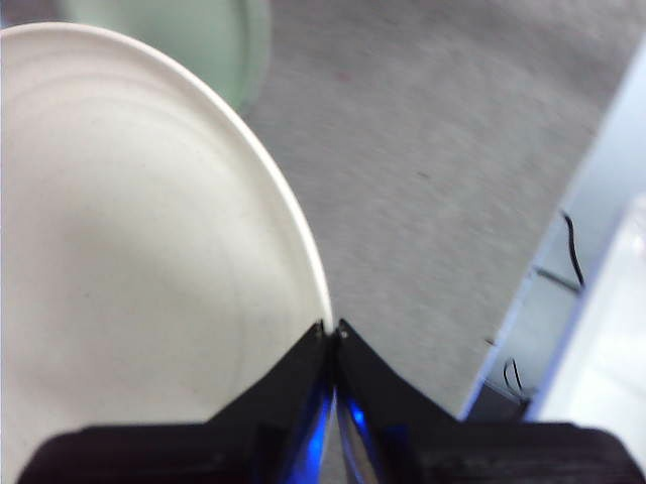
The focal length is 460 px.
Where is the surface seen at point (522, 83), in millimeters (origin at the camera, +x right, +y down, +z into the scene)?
(203, -169, 488)

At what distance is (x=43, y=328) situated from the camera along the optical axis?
183 millimetres

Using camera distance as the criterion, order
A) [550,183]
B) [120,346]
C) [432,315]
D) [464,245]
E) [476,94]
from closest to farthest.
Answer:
[120,346]
[432,315]
[464,245]
[550,183]
[476,94]

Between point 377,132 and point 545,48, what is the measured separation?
0.739 feet

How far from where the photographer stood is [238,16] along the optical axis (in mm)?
340

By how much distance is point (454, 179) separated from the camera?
43.8 cm

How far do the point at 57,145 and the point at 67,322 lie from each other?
68 mm

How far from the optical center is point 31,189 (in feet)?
0.565

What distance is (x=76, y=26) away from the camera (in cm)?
14.3

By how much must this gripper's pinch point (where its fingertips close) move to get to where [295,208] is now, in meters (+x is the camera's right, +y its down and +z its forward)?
(-0.011, -0.038, 0.009)

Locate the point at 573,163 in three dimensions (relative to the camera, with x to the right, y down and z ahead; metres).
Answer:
(0.240, -0.078, 0.456)

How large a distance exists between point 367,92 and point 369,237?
16.1cm

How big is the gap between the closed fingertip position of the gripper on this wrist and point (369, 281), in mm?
263

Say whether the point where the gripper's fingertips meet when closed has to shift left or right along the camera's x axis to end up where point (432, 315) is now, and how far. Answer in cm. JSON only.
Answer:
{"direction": "right", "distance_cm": 8.6}

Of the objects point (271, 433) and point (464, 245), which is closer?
point (271, 433)

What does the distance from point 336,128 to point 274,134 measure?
0.201 ft

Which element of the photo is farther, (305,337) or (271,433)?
(305,337)

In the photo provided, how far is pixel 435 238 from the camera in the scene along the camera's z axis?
1.358 ft

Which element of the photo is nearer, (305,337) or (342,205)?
(305,337)

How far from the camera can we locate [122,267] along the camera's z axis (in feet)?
0.556

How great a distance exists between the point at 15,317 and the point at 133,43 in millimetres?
122

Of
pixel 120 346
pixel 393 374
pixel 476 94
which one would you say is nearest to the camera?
pixel 393 374

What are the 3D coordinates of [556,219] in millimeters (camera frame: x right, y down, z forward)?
(212, -22, 432)

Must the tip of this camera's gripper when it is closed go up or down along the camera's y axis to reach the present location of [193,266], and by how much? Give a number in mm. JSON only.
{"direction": "up", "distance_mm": 18}

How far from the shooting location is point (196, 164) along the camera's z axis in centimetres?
15.1

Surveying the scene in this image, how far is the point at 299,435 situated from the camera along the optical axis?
0.084 meters

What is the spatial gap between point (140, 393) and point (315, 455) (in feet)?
0.332
